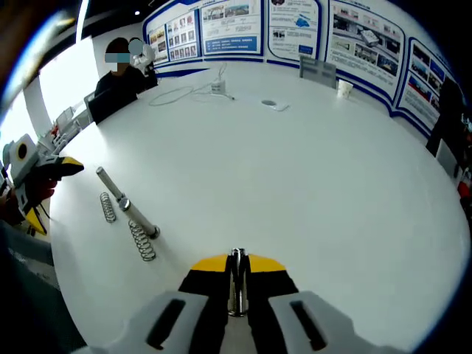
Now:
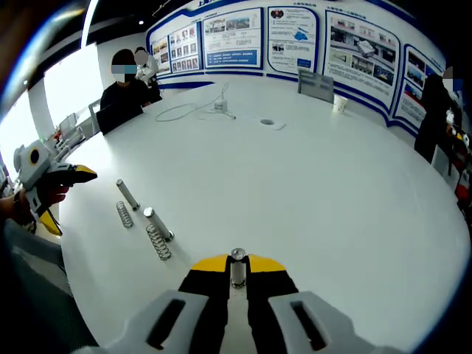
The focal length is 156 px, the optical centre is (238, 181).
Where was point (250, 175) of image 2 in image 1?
[250, 158]
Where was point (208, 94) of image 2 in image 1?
[205, 77]
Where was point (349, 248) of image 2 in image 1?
[364, 245]
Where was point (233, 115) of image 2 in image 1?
[231, 95]
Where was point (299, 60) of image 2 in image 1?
[300, 46]
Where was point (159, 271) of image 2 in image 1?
[143, 274]
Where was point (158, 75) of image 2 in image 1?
[155, 64]
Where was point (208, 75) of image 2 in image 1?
[206, 62]
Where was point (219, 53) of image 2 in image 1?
[218, 40]
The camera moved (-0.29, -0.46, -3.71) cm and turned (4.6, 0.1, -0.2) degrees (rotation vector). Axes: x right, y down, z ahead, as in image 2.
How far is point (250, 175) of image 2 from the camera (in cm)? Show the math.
Match in image 1: (250, 158)
Lens distortion: small
Without the rotation = (250, 158) rotated by (-4.6, -0.1, 0.2) degrees = (250, 171)
Disparity in y = 171 − 175 = -4 px, too small to triangulate
Depth ≈ 26.1 cm
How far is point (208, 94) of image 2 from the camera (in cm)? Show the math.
Match in image 1: (205, 77)
Lens distortion: too large to triangulate
Depth ≈ 70.7 cm
